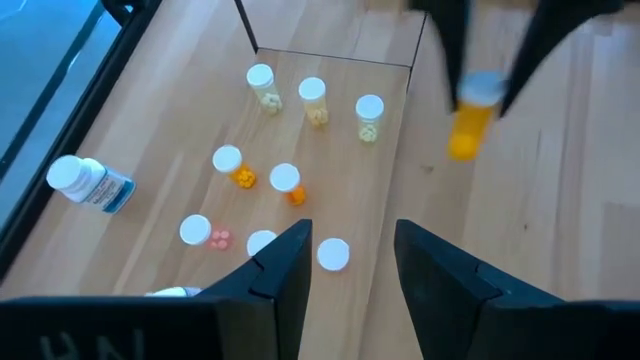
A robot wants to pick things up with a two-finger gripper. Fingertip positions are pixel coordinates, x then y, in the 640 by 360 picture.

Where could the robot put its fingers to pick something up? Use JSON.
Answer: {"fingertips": [[269, 199], [312, 175]]}

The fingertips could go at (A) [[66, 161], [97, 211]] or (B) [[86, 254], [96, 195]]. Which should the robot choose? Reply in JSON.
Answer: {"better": "A", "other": "finger_hits_object"}

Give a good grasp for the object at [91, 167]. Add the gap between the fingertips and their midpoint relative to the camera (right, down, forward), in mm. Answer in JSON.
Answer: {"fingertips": [[79, 209], [90, 156]], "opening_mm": 66, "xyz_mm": [-279, -1, 377]}

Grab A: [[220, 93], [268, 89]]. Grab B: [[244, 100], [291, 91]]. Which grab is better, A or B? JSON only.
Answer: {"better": "B", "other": "finger_hits_object"}

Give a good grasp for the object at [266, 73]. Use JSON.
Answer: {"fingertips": [[246, 100], [286, 84]]}

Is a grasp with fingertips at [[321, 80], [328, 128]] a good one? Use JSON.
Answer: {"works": true}

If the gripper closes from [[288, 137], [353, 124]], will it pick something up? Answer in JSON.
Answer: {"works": false, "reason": "misses"}

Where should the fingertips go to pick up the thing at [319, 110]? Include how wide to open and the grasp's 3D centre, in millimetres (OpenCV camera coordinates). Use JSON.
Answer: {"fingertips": [[294, 109], [336, 100]], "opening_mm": 47, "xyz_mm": [-8, -85, 353]}

